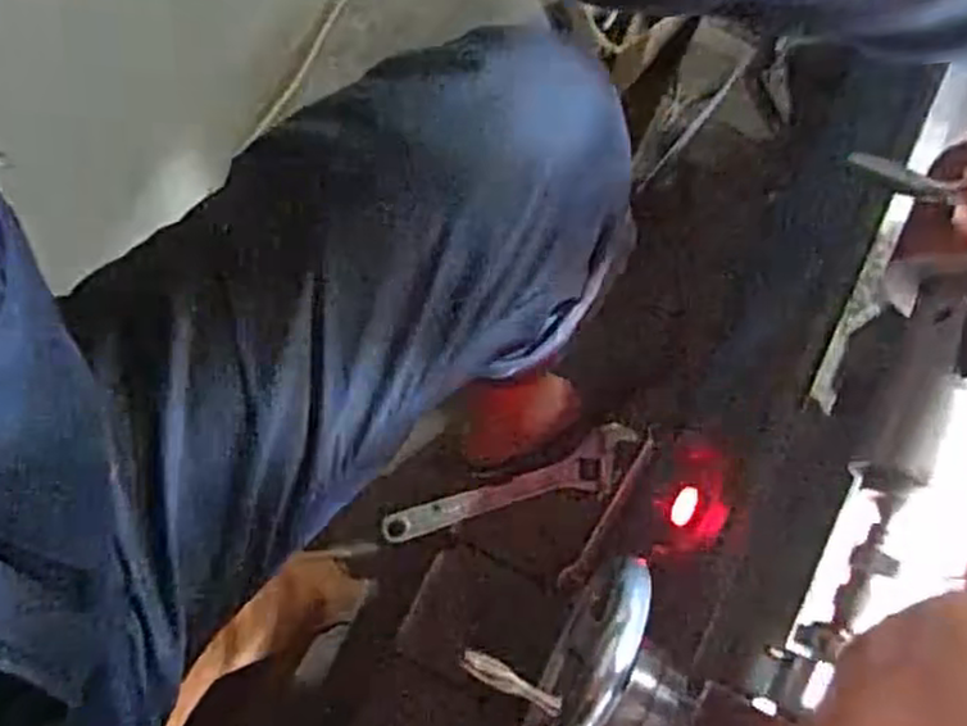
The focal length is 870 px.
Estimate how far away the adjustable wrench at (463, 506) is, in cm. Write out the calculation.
Edges: (388, 543), (641, 437)
Real size across the view ≈ 29.7 cm
Apparent size = √((641 − 388)² + (543 − 437)²) = 274 px
Depth = focal length × real size / apparent size = 870 × 29.7 / 274 = 94.3 cm
